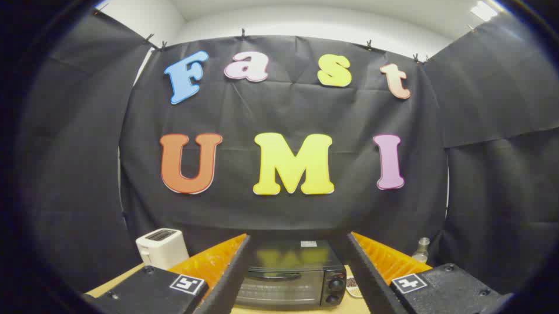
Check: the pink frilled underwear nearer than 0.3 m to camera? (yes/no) Not in the image.
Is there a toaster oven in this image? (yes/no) Yes.
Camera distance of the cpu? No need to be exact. Not visible.
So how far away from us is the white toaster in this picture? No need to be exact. 0.48 m.
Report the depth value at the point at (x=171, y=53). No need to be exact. 0.91 m.
